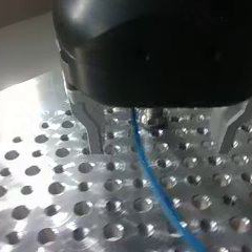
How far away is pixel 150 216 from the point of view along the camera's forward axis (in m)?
0.147

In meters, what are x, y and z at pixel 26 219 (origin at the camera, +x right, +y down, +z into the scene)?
(-0.046, 0.043, 0.148)

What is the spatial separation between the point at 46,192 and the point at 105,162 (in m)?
0.036

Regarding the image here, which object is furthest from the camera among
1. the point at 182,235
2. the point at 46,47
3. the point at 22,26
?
the point at 22,26

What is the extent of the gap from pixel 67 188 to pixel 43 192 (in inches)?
0.47

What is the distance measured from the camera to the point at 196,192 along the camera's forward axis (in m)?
0.158

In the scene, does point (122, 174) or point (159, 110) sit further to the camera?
point (159, 110)

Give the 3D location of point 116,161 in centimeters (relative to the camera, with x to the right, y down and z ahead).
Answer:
(-0.6, 2.0, 17.9)

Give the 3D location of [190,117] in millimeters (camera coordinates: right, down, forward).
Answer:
(43, -6, 213)

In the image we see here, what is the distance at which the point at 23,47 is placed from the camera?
2.144m

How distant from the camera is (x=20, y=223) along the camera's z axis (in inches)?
5.77

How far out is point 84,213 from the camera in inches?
5.90

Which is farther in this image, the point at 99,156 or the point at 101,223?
the point at 99,156

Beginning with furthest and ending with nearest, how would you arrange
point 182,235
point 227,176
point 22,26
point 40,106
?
point 22,26 > point 40,106 > point 227,176 > point 182,235

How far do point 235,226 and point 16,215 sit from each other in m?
0.101

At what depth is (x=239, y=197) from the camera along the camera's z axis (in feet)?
0.507

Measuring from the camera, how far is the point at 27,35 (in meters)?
2.325

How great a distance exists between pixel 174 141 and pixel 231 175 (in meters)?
0.040

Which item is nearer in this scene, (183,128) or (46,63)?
(183,128)

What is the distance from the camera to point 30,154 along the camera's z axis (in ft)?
0.609

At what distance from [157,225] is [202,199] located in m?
0.027

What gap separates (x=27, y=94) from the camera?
0.242m

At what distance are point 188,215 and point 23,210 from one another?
0.078m
